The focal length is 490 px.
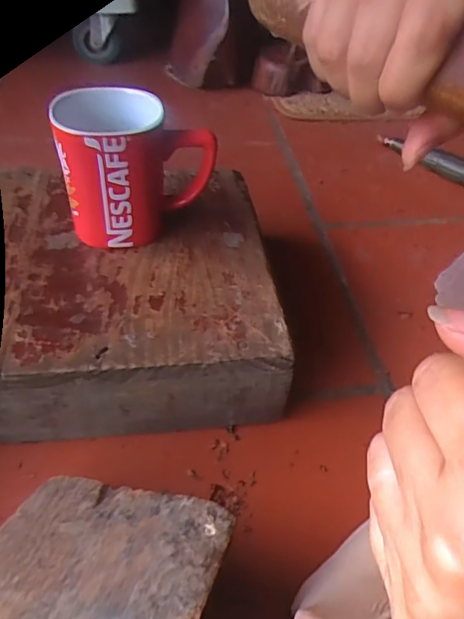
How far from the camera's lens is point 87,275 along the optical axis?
34.8cm

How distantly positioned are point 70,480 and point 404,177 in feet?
1.715

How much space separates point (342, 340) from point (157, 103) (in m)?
0.241

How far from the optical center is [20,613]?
0.223 m

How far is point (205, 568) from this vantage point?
0.212 metres

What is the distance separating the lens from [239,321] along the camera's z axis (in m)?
0.323

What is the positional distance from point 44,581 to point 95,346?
0.127 meters

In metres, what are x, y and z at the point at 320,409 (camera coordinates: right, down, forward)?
(0.067, 0.076, 0.370)

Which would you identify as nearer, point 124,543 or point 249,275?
point 124,543

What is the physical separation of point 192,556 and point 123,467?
0.401 ft

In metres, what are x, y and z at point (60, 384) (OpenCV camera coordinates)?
(-0.103, 0.045, 0.295)

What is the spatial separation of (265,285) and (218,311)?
0.043 m

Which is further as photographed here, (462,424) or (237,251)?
(237,251)

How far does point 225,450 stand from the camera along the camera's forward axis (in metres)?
0.343

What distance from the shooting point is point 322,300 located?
45.7 cm

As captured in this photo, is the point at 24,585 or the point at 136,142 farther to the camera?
the point at 136,142

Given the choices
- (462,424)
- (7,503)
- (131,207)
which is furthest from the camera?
(131,207)

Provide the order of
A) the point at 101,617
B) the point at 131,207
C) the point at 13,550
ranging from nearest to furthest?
1. the point at 101,617
2. the point at 13,550
3. the point at 131,207

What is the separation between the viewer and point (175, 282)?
13.68 inches

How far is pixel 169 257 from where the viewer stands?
36.7 centimetres

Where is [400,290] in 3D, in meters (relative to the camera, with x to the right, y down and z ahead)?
(0.161, -0.018, 0.470)

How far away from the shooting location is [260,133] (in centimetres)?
70.3

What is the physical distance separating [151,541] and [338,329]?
261mm
